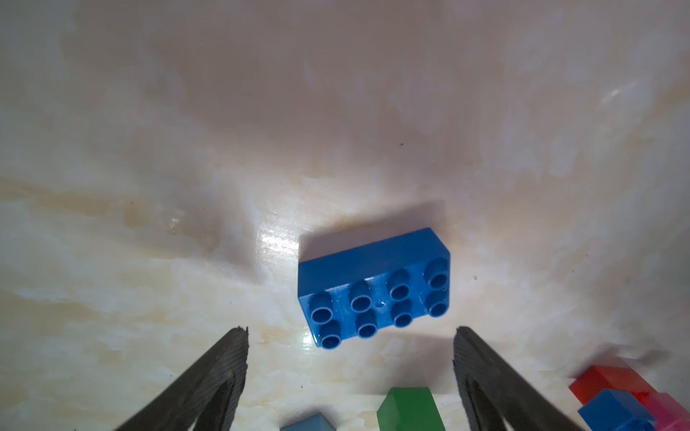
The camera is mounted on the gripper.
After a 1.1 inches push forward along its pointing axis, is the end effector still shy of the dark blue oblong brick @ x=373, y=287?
no
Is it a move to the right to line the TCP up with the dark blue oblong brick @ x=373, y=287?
yes
